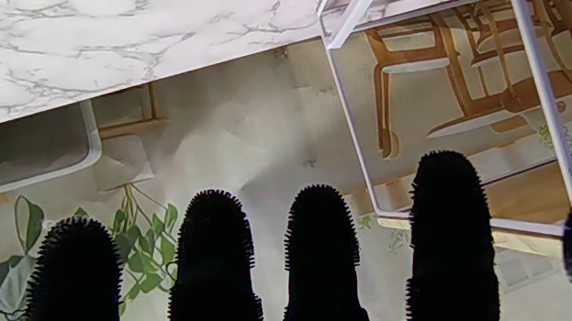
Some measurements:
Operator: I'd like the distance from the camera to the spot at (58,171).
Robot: 68.5 cm.
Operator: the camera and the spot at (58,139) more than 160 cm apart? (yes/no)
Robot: No.
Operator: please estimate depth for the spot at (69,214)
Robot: 68.3 cm.
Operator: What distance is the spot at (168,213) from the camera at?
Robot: 70.7 cm.
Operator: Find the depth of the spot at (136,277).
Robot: 68.7 cm.
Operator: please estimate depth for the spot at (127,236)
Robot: 69.1 cm.
